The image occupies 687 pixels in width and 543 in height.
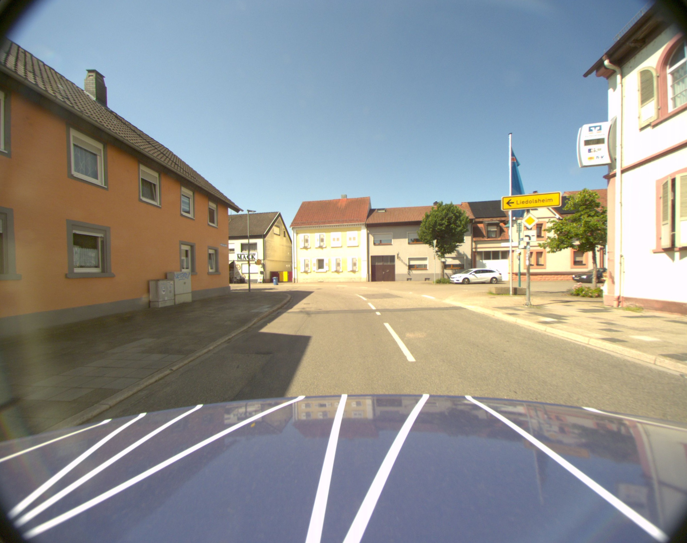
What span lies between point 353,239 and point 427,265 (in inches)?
369

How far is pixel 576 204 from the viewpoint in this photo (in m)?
12.3

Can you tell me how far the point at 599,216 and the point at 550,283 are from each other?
542 inches

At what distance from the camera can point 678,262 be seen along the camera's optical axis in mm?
6373

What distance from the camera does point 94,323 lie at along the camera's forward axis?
286 inches

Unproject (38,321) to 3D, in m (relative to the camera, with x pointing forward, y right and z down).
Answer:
(6.05, -7.69, 1.19)

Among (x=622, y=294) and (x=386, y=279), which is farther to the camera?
(x=386, y=279)

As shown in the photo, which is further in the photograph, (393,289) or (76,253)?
(393,289)

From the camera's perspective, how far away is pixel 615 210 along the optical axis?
8204 mm

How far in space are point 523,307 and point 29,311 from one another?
14781 millimetres

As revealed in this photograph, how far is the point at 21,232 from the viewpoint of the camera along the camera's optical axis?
578cm

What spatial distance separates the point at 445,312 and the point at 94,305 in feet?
38.6

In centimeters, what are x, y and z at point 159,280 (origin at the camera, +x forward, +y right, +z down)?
(1014, -778, 25)

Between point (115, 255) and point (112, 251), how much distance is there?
0.59ft

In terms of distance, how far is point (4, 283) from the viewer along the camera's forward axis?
544 cm

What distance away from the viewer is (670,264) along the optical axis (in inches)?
259

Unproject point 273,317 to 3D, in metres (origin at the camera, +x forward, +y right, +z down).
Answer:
(9.10, -2.71, 1.62)

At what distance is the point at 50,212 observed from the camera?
20.9 ft

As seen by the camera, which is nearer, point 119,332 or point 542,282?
point 119,332

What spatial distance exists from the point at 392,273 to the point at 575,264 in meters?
18.8

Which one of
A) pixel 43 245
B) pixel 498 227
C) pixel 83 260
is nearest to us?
pixel 43 245

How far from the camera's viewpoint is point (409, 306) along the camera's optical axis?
10989 mm

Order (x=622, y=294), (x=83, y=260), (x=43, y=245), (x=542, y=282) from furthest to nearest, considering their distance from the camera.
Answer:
(x=542, y=282) > (x=622, y=294) > (x=83, y=260) > (x=43, y=245)
